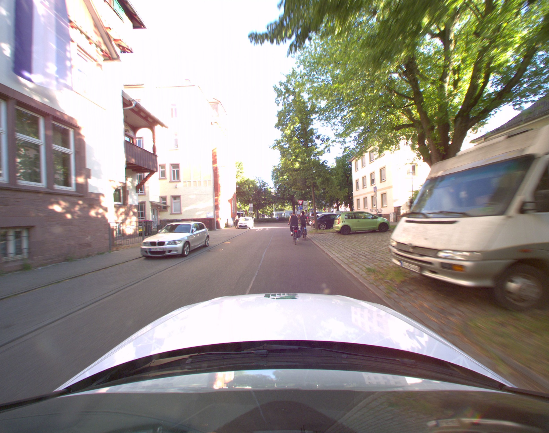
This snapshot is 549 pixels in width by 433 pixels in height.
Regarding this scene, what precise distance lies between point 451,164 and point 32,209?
1127 cm

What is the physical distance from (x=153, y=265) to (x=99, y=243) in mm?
3651

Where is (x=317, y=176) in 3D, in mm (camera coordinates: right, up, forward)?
(2921, 2873, 15401)

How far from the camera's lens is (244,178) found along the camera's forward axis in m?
36.8

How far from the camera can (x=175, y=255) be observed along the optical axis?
316 inches

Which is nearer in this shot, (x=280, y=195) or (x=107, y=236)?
(x=107, y=236)

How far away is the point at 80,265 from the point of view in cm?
701

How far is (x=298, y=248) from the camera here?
942 centimetres

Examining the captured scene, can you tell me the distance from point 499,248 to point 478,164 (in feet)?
4.77

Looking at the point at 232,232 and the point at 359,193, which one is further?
the point at 359,193

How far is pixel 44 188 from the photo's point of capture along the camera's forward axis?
22.7 ft

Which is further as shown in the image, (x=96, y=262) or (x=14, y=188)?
(x=96, y=262)

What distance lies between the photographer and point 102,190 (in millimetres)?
8944

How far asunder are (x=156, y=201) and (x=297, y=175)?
62.6ft

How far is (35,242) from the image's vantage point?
6490mm

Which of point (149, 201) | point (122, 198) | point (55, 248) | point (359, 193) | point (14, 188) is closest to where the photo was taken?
point (14, 188)

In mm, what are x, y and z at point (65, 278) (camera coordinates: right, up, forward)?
(-5814, -1704, 5621)

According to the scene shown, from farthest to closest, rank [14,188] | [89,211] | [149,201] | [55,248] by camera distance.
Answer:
[149,201]
[89,211]
[55,248]
[14,188]

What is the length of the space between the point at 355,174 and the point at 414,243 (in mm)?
31859

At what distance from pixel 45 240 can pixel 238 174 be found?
3138cm

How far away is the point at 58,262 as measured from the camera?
7065mm

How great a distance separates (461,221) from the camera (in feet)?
10.2

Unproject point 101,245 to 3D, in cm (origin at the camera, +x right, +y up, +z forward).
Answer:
(-757, -129, 882)
